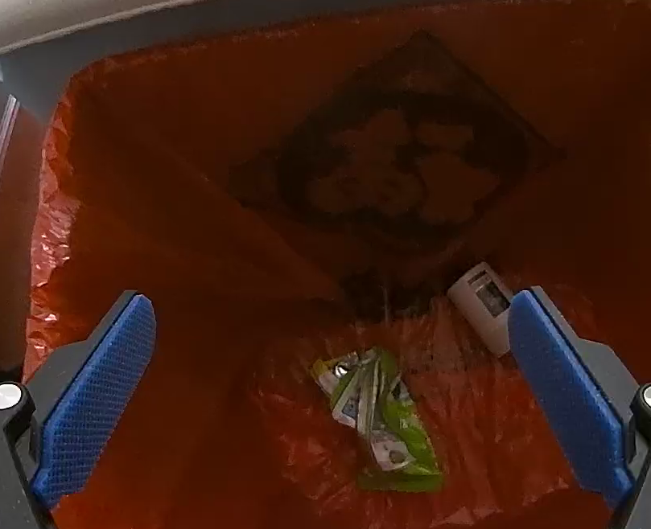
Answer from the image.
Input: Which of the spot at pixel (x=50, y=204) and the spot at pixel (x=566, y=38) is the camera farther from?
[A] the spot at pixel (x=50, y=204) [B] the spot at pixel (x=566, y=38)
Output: B
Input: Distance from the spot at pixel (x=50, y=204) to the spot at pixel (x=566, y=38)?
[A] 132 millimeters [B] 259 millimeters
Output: B
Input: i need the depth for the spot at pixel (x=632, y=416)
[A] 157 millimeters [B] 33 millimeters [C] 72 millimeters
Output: C
